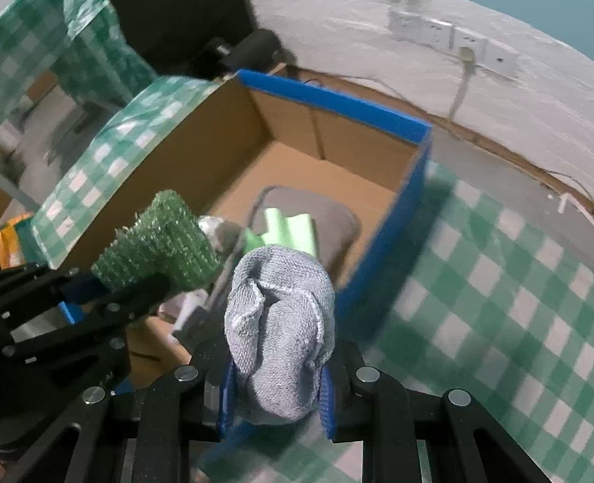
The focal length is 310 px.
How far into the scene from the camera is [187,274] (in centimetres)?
19.1

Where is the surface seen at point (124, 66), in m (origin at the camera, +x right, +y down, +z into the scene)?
(-0.364, -0.378, 0.505)

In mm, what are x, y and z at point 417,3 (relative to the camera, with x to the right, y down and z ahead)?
(302, -569, 534)

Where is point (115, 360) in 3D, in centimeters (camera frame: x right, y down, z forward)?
(-7.5, 5.1, 10.6)

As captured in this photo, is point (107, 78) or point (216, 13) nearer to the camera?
point (107, 78)

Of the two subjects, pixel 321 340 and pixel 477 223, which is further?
pixel 477 223

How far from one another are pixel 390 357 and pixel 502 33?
716mm

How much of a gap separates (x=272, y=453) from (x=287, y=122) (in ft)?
1.136

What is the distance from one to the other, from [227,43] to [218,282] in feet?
3.016

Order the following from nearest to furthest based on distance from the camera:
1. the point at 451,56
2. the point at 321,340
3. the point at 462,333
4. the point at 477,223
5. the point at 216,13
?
1. the point at 321,340
2. the point at 462,333
3. the point at 477,223
4. the point at 451,56
5. the point at 216,13

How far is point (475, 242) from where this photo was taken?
0.277m

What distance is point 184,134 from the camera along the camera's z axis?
297 millimetres

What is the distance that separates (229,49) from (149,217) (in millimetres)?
886

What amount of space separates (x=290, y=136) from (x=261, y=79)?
0.280ft

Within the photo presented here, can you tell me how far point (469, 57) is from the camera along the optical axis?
0.565 metres

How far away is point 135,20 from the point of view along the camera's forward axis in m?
0.563

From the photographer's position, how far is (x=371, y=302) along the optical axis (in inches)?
10.65

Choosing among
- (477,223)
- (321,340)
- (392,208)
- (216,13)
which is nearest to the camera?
(321,340)

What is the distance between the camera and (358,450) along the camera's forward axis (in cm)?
22.2

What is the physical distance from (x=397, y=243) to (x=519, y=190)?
2.229 feet

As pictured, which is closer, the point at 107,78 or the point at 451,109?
the point at 107,78

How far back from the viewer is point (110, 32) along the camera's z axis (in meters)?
0.424

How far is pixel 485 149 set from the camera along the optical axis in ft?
2.487
